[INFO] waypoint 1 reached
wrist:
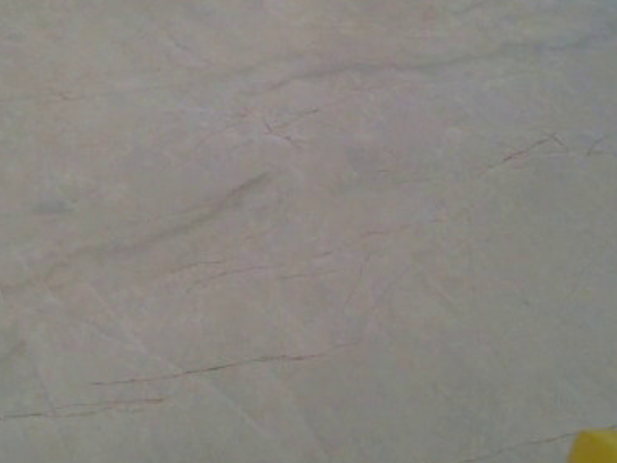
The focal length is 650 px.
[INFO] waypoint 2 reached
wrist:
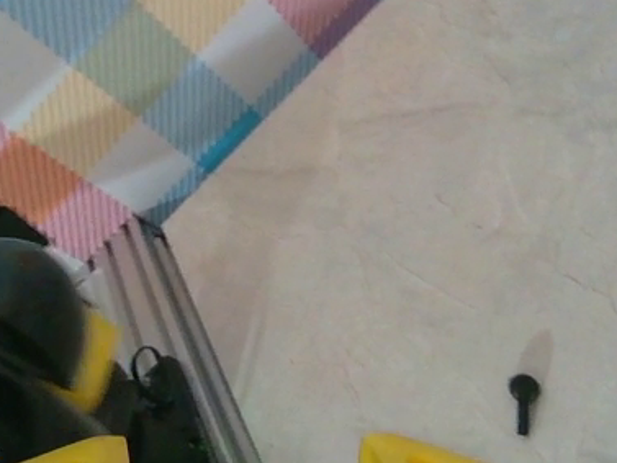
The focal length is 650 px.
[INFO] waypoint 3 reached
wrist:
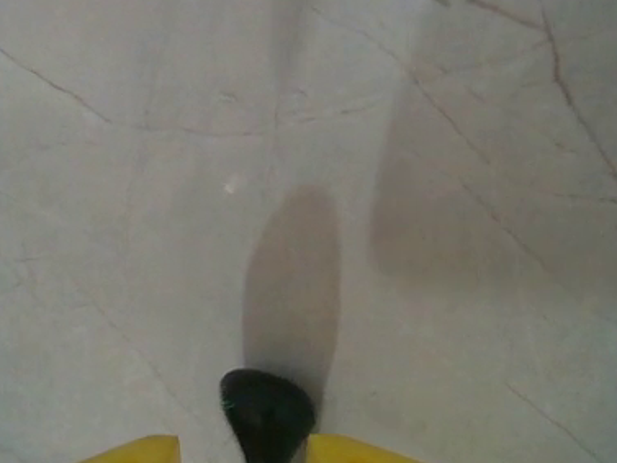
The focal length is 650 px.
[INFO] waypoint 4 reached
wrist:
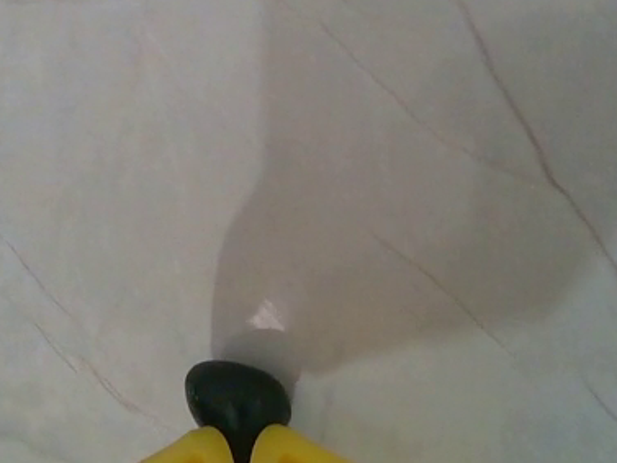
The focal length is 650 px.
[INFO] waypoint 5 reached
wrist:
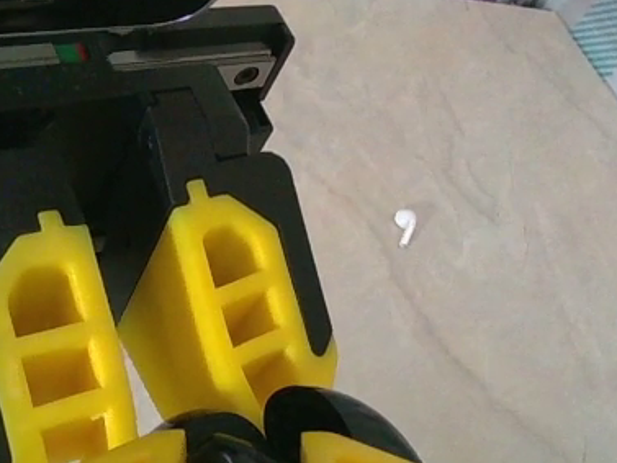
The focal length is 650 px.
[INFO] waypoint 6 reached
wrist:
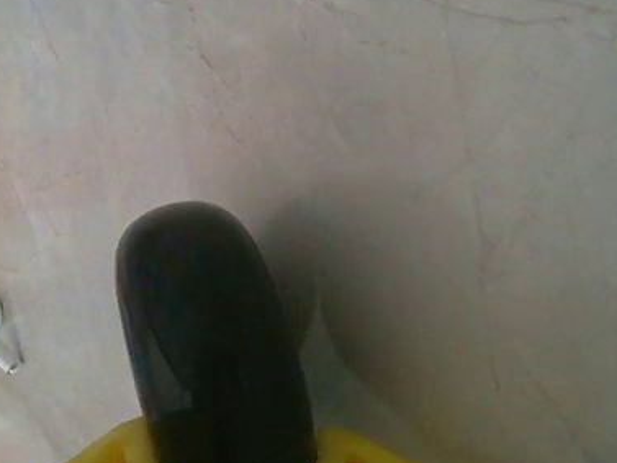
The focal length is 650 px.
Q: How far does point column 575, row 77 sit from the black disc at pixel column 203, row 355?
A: 51 mm
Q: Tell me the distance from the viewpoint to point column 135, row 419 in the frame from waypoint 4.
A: 110 mm
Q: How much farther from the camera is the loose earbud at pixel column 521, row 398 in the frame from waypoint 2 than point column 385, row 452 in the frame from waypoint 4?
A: 263 mm
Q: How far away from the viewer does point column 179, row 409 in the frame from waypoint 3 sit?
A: 122 mm
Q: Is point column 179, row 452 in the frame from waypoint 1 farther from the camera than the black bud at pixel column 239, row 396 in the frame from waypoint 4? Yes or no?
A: yes
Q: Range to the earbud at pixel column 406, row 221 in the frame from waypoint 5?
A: 513 mm
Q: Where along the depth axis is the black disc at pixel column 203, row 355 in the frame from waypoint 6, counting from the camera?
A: 76 mm
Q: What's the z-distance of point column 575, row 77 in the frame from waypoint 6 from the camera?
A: 72 mm
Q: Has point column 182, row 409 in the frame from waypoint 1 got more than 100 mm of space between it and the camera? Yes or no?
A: yes
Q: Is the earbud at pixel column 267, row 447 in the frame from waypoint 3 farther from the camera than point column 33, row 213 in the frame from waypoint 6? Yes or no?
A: no
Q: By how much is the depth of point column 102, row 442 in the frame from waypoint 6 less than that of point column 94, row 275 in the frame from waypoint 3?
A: 41 mm
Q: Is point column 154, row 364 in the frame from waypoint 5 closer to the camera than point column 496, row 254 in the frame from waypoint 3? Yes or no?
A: no
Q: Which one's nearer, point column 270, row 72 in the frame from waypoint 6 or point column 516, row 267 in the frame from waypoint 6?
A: point column 516, row 267 in the frame from waypoint 6
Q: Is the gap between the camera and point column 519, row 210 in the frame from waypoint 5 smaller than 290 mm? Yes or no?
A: no
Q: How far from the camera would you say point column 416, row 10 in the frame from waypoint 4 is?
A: 84 mm
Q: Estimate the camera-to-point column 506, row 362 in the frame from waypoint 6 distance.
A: 82 mm
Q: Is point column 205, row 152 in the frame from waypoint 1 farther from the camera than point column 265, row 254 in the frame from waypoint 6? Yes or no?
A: yes
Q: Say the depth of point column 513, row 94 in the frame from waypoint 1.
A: 253 mm
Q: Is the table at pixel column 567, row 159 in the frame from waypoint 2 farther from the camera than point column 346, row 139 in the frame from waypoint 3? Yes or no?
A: yes
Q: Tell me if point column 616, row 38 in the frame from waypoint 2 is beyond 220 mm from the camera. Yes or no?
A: yes
